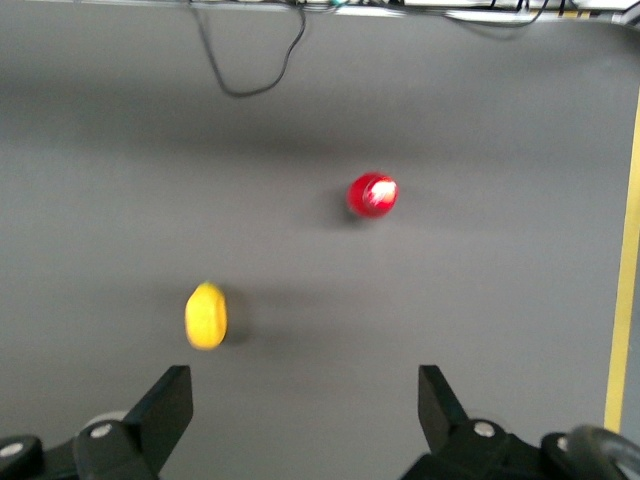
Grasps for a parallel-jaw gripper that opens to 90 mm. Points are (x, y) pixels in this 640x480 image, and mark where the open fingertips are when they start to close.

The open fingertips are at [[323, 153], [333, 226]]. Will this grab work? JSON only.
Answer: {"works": false, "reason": "misses"}

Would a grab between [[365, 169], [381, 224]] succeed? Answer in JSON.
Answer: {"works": true}

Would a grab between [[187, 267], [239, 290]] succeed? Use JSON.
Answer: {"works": false, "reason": "slips"}

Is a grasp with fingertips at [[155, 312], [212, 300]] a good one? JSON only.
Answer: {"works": false, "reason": "finger_hits_object"}

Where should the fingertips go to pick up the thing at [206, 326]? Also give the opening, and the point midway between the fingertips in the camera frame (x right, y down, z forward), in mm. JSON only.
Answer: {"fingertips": [[181, 321], [236, 305]], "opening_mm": 81, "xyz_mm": [-159, 101, 529]}

